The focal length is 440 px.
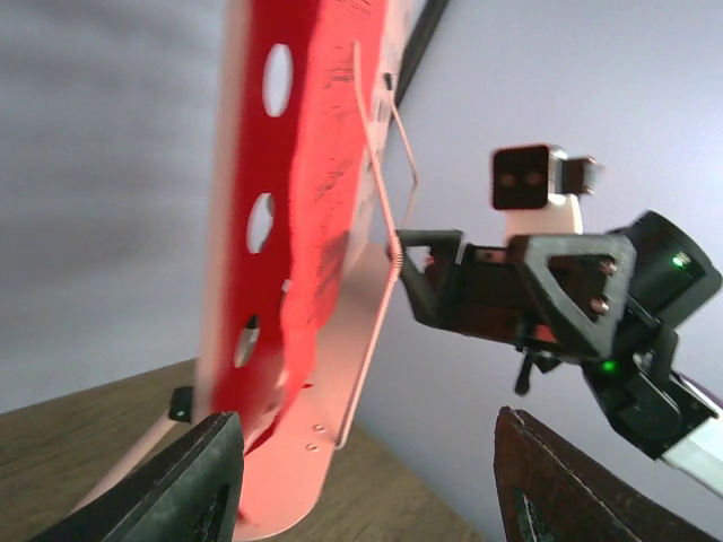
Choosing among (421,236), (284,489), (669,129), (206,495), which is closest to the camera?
(206,495)

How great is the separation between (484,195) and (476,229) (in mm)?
63

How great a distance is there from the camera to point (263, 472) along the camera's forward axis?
18.5cm

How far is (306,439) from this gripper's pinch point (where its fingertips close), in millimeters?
118

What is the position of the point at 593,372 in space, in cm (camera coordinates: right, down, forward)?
(16.9, 7.2, 32.6)

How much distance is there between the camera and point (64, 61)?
0.454m

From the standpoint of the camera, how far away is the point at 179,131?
0.600 m

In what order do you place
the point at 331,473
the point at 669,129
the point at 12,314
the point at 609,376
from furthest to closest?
the point at 331,473 → the point at 669,129 → the point at 12,314 → the point at 609,376

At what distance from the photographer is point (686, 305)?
303 mm

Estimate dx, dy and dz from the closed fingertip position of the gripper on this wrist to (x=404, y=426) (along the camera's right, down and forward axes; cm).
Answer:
(8.1, 28.2, 82.8)

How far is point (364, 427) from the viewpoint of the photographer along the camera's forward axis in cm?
93.2

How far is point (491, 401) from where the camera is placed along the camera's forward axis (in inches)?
32.36

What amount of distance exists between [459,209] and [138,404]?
0.658 metres

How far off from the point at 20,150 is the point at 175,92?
19.0 cm

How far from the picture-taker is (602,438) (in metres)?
0.719

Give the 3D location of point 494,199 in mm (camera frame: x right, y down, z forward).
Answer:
(87, -52, 302)

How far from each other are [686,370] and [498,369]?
0.285 metres

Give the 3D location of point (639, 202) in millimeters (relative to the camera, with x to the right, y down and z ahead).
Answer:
(423, -112, 677)

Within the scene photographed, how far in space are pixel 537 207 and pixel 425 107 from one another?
645mm

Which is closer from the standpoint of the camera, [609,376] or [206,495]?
[206,495]

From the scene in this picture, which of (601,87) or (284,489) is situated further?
(601,87)

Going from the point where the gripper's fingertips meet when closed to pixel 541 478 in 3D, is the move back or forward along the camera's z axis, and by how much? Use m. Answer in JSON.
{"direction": "back", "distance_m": 0.025}

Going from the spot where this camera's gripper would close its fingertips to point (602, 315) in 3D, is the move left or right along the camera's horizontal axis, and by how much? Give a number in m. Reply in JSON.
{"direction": "right", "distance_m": 0.118}

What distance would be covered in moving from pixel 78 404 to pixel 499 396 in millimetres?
705

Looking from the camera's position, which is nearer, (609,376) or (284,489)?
(284,489)

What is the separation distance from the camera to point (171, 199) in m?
0.647

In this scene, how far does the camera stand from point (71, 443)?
2.031 ft
